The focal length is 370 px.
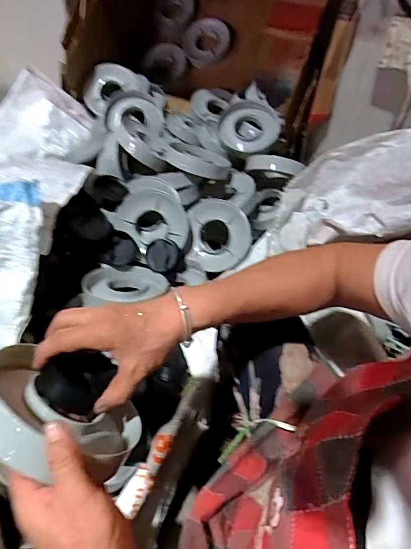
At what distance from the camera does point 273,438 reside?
0.462m

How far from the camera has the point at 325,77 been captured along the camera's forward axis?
0.811 m

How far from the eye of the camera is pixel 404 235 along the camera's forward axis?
0.722 meters

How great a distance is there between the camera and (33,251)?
0.605m

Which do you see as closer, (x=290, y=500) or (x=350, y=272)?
(x=290, y=500)

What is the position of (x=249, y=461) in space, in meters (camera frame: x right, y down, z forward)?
(0.054, 0.229, 0.447)

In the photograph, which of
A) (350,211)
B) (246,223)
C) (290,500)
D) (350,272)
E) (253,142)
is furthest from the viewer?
(253,142)

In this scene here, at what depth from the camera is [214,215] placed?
2.676 ft

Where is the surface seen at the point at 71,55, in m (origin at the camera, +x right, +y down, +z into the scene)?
(-0.387, -0.634, 1.056)

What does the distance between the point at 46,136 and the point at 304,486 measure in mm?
1226

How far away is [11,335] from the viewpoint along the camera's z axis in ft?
1.866

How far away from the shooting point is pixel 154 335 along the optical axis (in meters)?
0.333

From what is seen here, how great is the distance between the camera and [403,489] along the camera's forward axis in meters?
0.200

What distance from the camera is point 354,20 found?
74.7cm

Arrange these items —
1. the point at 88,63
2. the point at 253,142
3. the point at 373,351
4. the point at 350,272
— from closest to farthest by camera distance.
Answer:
the point at 350,272 → the point at 373,351 → the point at 253,142 → the point at 88,63

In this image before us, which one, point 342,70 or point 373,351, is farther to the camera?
point 342,70

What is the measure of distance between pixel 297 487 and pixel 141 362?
16.1 centimetres

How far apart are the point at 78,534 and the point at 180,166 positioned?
0.756m

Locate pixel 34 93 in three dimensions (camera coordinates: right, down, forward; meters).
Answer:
(-0.525, -0.558, 1.124)

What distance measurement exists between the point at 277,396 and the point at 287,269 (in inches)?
7.71

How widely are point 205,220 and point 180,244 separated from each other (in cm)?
8.1

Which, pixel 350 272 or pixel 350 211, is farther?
pixel 350 211

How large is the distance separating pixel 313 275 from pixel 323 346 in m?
0.283
